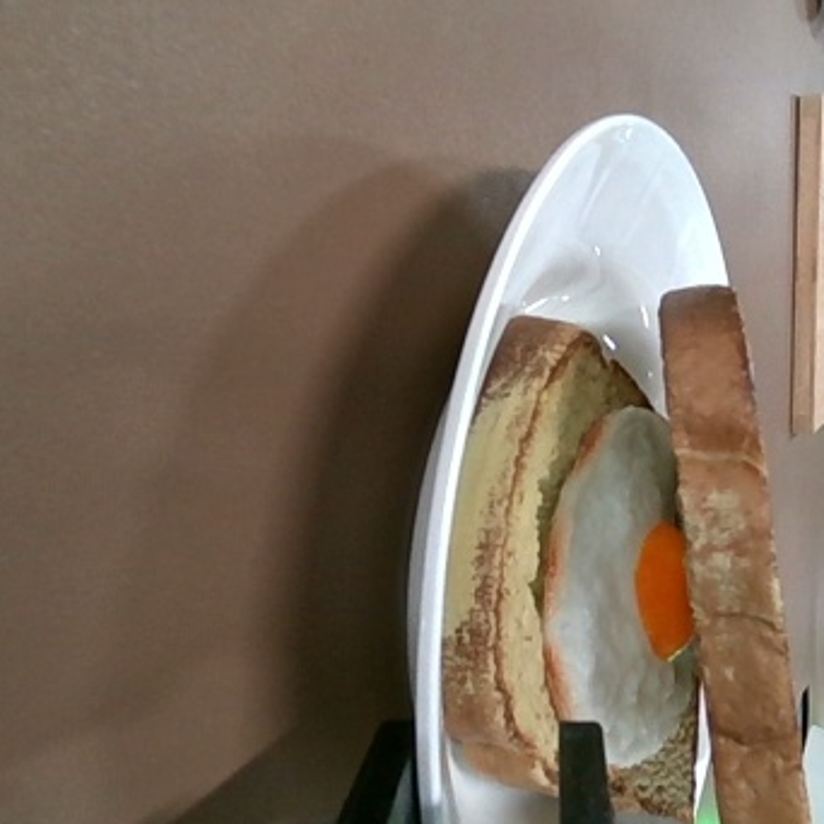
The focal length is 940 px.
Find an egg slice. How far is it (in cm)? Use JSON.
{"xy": [615, 584], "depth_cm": 20.5}
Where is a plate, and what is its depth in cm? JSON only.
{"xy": [608, 232], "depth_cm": 23.3}
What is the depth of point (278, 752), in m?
0.154
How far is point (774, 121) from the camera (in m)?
0.558
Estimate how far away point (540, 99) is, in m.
0.242
